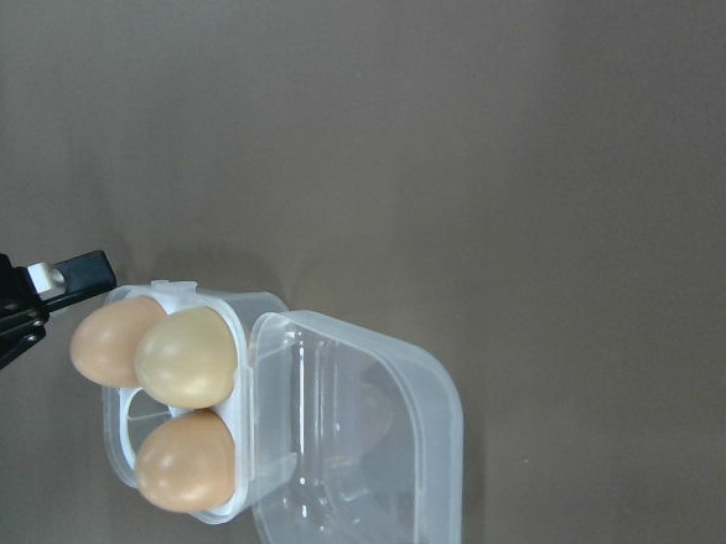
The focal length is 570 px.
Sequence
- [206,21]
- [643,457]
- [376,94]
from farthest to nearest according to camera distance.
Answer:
[206,21] → [376,94] → [643,457]

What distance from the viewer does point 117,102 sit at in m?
0.336

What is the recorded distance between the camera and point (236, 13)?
273 mm

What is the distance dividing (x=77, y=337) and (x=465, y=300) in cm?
17.7

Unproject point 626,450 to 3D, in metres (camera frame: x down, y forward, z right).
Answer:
(0.059, 0.187, 0.086)

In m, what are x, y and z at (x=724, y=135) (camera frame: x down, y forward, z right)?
(-0.040, 0.164, 0.105)

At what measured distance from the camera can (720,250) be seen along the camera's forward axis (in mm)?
167

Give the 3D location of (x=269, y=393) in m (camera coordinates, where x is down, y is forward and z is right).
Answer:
(0.050, 0.236, -0.038)

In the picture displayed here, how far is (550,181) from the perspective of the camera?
0.194 metres

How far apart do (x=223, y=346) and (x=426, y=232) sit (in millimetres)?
93

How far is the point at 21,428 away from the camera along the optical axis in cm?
44.4

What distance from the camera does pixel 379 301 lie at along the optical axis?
23.9cm

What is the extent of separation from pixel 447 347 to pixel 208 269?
14.2 cm

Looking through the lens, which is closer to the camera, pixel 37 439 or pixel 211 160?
pixel 211 160

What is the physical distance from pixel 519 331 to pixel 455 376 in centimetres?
3.2

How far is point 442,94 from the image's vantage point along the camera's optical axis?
0.214 meters

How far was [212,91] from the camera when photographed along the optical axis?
0.945 ft

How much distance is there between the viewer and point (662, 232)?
17.5 cm

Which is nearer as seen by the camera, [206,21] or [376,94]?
[376,94]

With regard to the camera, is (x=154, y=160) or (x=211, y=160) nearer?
(x=211, y=160)

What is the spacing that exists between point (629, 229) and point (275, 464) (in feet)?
0.542

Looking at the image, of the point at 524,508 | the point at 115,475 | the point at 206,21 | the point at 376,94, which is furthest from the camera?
the point at 115,475

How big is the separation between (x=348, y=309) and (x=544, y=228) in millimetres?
92
